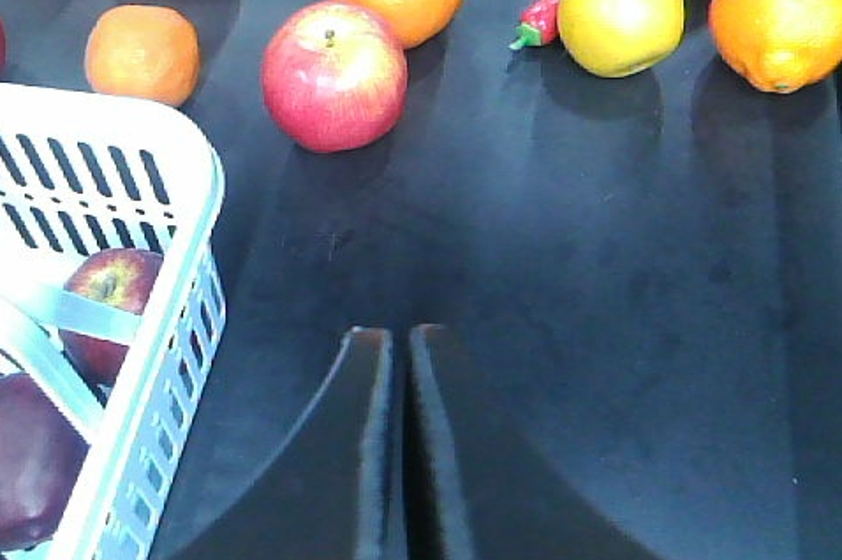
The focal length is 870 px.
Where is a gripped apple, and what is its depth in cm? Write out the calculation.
Pixel: (333, 64)
Edge pixels: (300, 9), (367, 143)
Size in pixels = √((367 − 300)² + (143 − 9)²) = 150 px
Physical size ≈ 9.6 cm
Distance from the camera = focal length × physical size ÷ size in pixels = 870 × 9.6 ÷ 150 = 55.7 cm
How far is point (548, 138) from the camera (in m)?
0.600
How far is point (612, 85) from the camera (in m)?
0.627
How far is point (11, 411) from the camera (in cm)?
41.7
